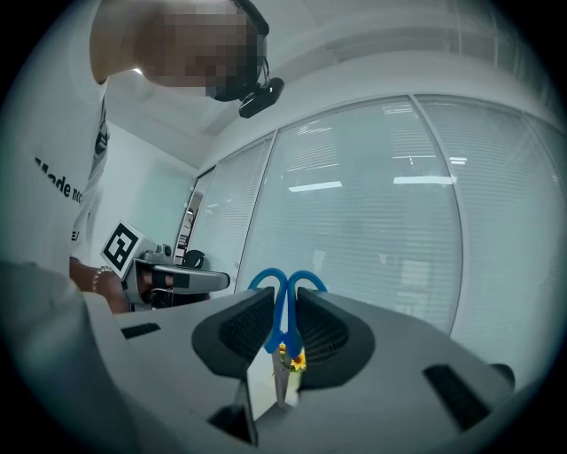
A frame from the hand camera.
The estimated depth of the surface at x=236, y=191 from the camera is 1.08 meters.
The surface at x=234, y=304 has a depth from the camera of 0.07 meters.
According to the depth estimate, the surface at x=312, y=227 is 0.62 meters from the camera.
